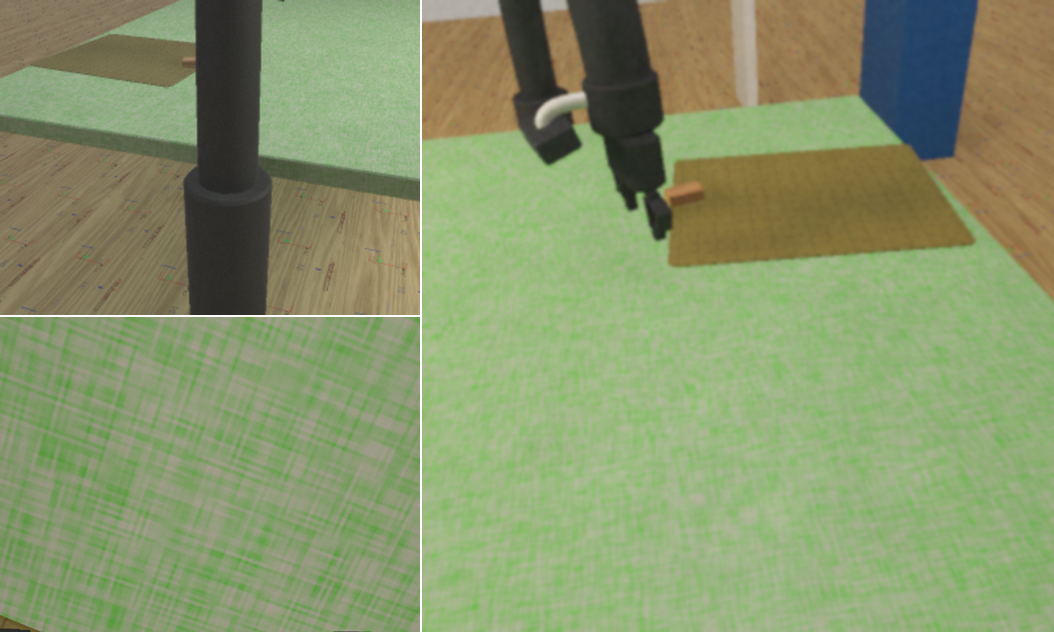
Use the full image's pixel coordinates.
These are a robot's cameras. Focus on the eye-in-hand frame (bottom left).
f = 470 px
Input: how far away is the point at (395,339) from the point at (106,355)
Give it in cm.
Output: around 6.7 cm
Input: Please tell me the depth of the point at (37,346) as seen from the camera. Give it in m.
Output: around 0.111 m
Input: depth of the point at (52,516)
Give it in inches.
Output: around 4.8 in
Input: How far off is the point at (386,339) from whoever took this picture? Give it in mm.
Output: around 107 mm
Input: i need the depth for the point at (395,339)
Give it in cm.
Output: around 10.7 cm
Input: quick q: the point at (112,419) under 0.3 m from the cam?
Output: yes
